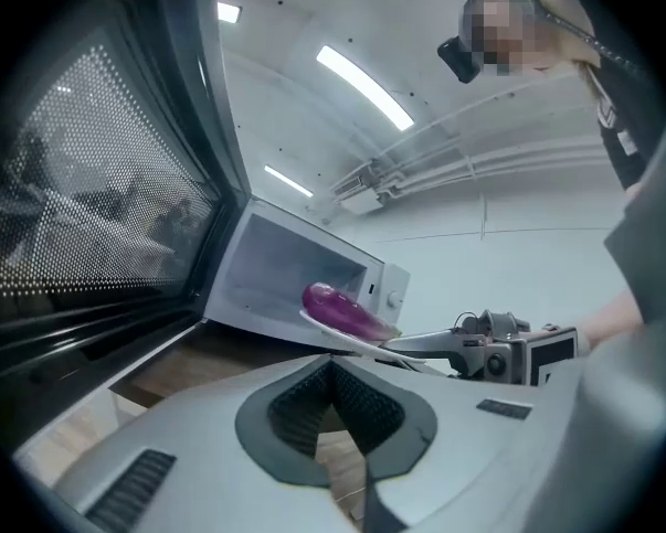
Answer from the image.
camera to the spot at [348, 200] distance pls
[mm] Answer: 3380 mm
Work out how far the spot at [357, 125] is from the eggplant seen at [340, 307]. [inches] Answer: 121.9 in
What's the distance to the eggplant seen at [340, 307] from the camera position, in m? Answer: 0.198 m
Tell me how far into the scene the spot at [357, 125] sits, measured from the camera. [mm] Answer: 2207 mm
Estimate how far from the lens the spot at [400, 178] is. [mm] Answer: 2456 mm
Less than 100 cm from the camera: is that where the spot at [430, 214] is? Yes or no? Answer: No
